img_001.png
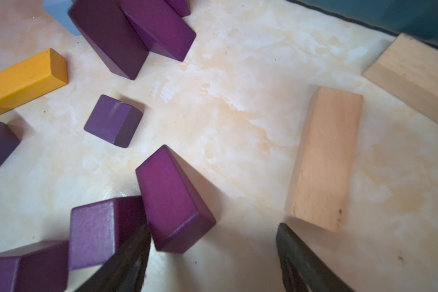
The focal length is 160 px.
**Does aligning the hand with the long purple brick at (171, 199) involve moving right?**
No

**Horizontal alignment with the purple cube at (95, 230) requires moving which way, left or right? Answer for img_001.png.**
Left, judging by the image.

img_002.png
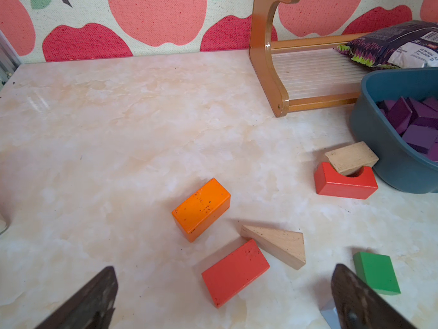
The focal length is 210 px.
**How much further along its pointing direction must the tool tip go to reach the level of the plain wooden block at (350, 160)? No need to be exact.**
That'd be 16 centimeters.

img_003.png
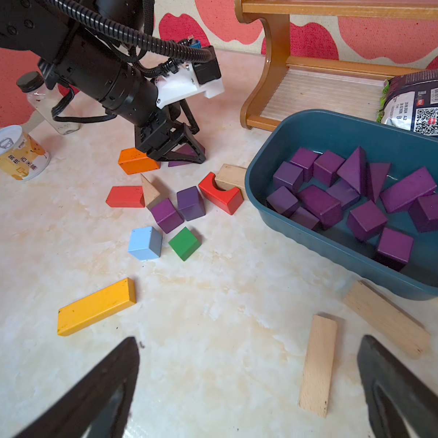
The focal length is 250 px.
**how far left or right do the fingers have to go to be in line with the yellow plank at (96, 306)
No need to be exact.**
18 centimeters to the left, roughly.

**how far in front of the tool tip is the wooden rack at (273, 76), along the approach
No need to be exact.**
44 centimeters along the approach axis.

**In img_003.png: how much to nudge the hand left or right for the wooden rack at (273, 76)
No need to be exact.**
5 centimeters to the right, approximately.

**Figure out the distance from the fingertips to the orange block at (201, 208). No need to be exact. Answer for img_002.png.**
Close to 13 centimeters.

